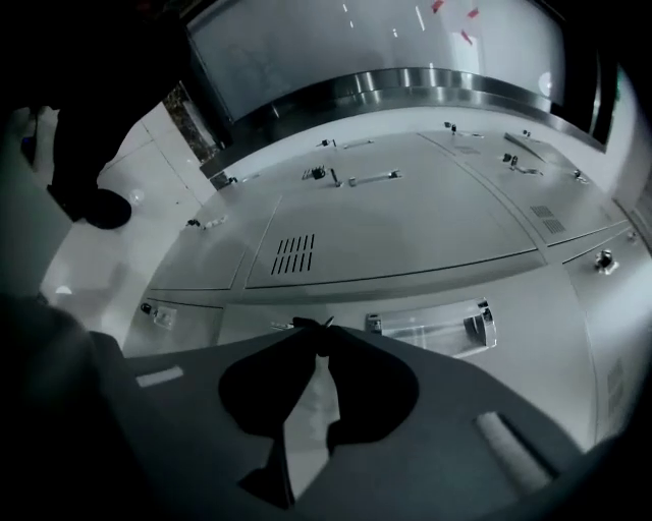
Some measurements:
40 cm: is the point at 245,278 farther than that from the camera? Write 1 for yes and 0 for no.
0
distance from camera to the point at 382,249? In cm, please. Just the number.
19.8
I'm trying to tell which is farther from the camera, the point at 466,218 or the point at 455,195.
point at 455,195
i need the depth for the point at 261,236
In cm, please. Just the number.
28.9
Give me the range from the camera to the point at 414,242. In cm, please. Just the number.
18.8
